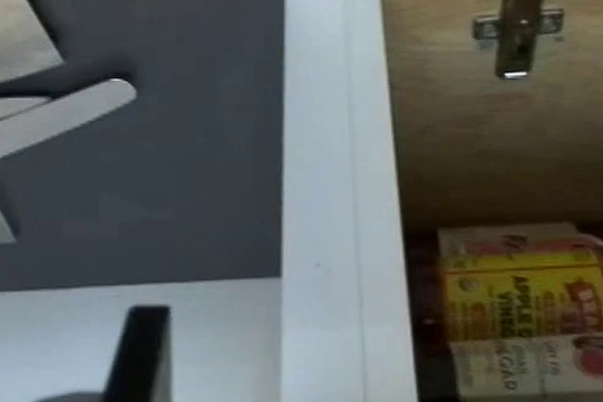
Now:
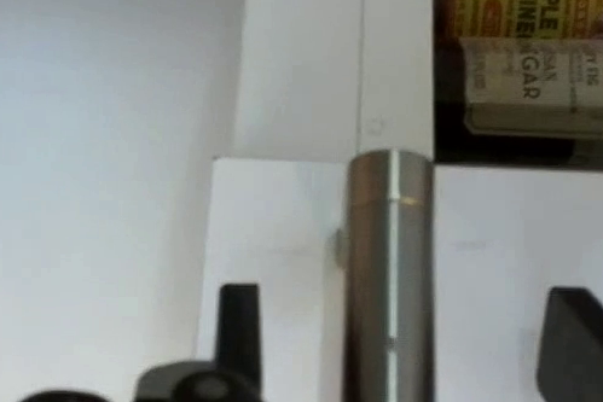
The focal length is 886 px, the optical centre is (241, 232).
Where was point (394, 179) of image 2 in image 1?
out of view
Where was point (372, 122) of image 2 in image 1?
out of view
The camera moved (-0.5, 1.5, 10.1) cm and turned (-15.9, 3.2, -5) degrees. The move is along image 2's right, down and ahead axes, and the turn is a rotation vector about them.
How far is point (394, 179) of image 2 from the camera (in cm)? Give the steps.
In image 1: out of view, so can't triangulate
Estimated depth ≈ 15.5 cm
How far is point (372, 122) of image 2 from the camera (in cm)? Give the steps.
In image 1: out of view, so can't triangulate
Estimated depth ≈ 21.9 cm
